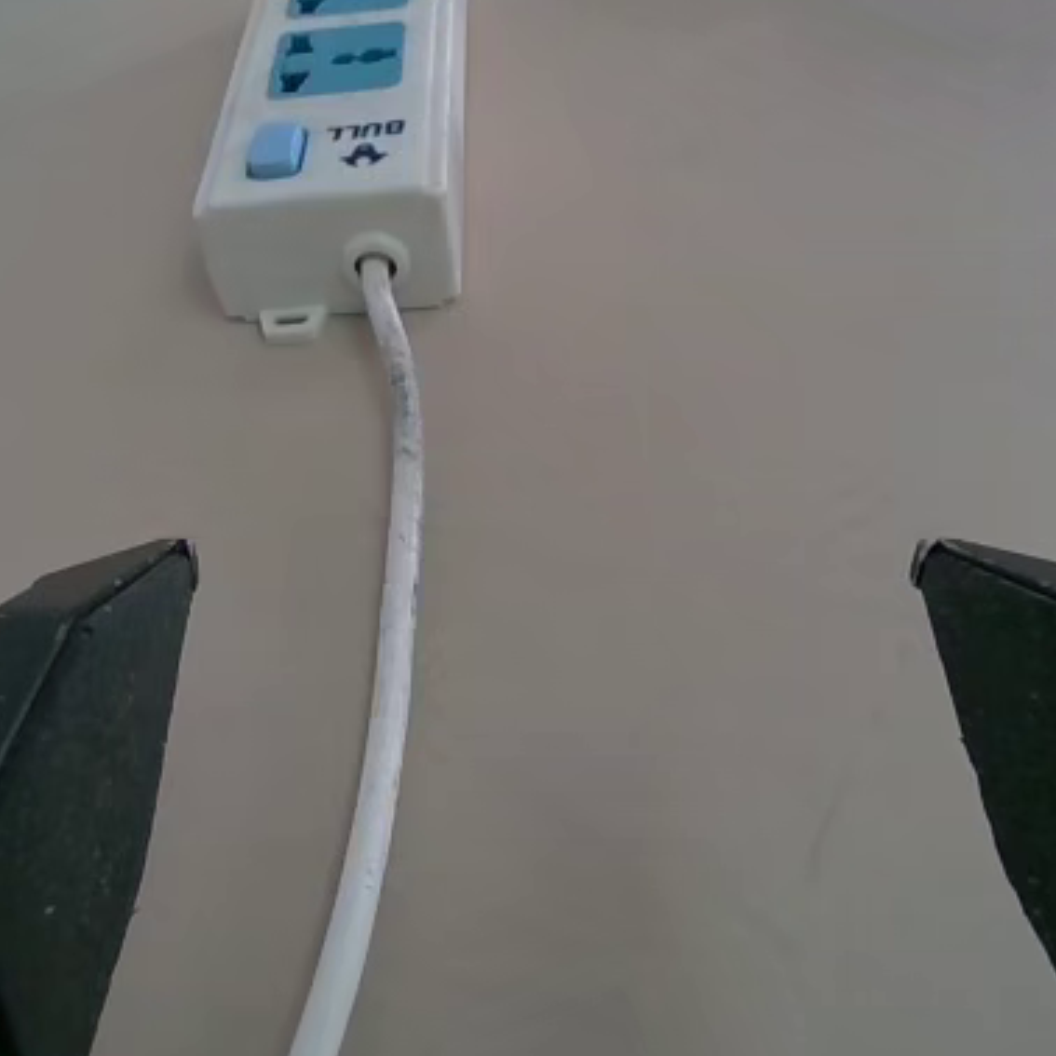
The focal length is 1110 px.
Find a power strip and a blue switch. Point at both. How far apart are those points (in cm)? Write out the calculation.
Power strip: at (339, 143), depth ≈ 24.4 cm
Blue switch: at (275, 152), depth ≈ 23.9 cm
Offset in the image plane ≈ 1.4 cm
Depth offset = 24.4 - 23.9 = 0.5 cm
Distance = sqrt(offset in the image plane^2 + depth offset^2) = sqrt(1.4^2 + 0.5^2) = 1.5 cm
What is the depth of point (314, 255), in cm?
24.8
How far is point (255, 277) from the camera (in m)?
0.254
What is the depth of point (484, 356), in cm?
24.9
